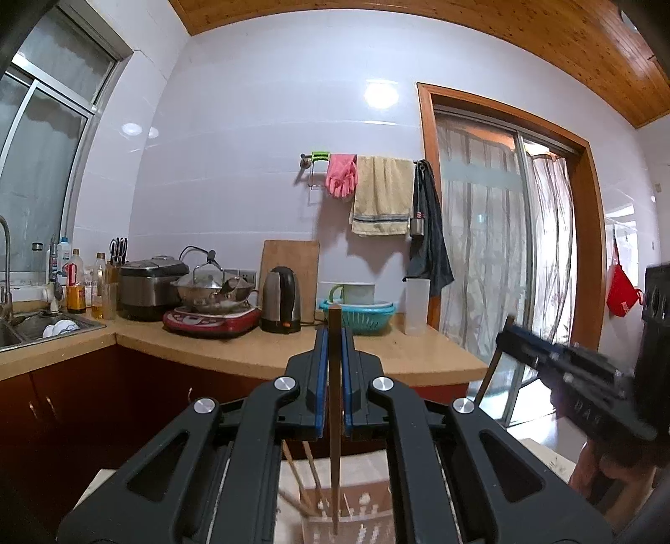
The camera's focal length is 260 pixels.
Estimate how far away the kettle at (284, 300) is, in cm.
93.1
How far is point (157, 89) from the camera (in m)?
1.142
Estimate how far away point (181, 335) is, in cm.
71.4
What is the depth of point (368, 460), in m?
0.480
